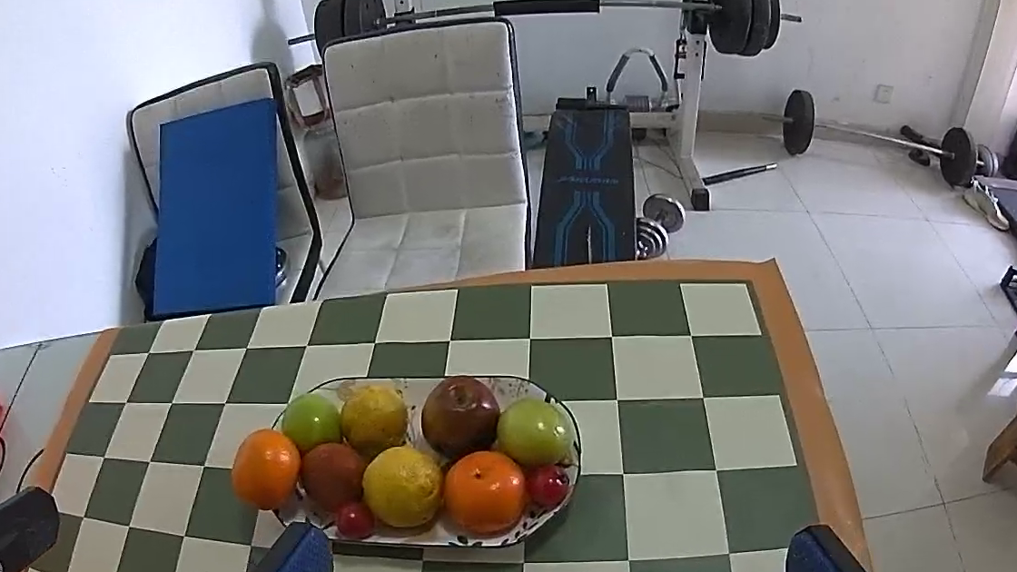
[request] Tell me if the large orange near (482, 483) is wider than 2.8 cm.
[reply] Yep.
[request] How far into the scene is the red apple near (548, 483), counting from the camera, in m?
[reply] Approximately 0.400 m.
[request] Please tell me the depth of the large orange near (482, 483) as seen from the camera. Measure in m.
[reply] It's about 0.388 m away.
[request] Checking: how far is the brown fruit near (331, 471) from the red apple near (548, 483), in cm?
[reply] They're about 16.4 cm apart.
